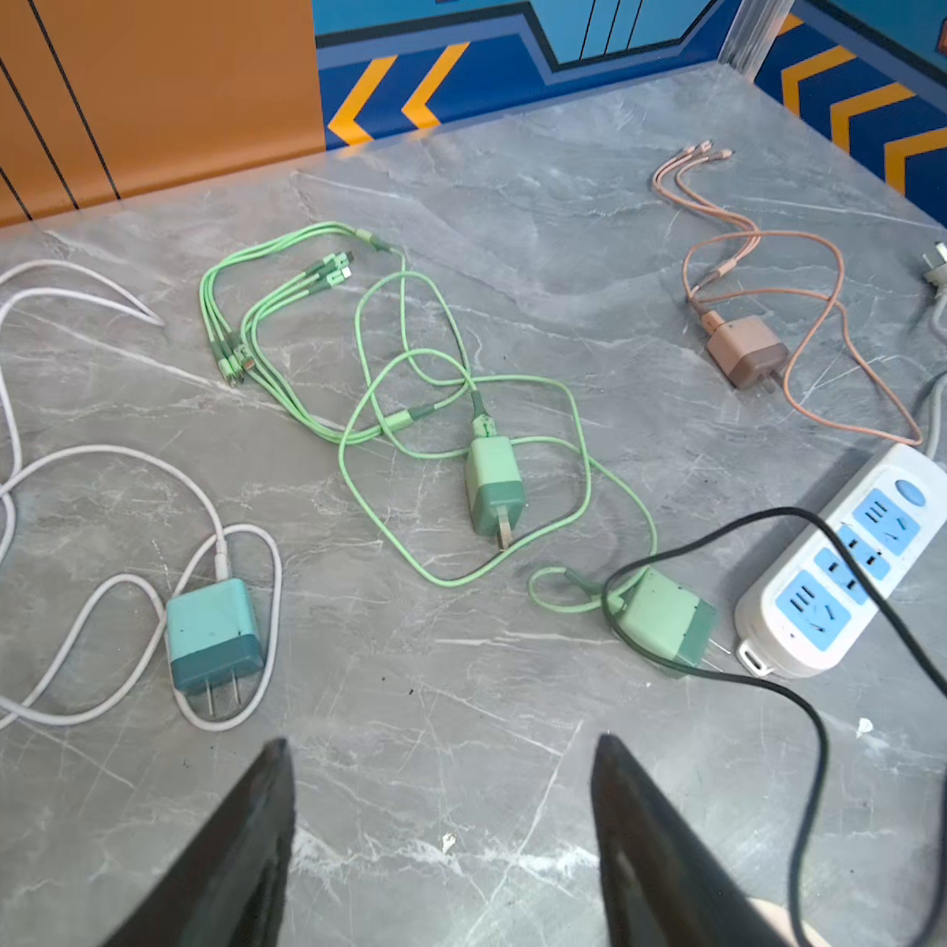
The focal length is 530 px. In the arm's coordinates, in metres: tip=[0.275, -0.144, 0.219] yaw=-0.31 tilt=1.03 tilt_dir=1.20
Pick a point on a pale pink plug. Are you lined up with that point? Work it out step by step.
Pale pink plug: at (743, 348)
Going straight down, the gripper lands at: (408, 799)
Gap right in the image ≈ 0.245 m
Gap up in the image ≈ 0.277 m
Image right, in the arm's axes = (cos(yaw), sin(yaw)) = (cos(-0.31), sin(-0.31)) = (0.952, -0.305)
Image up, in the arm's axes = (-sin(yaw), cos(yaw)) = (0.305, 0.952)
Move = gap right × image right + gap up × image up = 0.245 × (0.952, -0.305) + 0.277 × (0.305, 0.952) = (0.318, 0.189) m
New position = tip + move = (0.275, -0.144) + (0.318, 0.189) = (0.593, 0.045) m
Distance to move = √(0.318² + 0.189²) = 0.370 m
Lined up (within 0.02 m)? 0.370 ≥ 0.02, so no
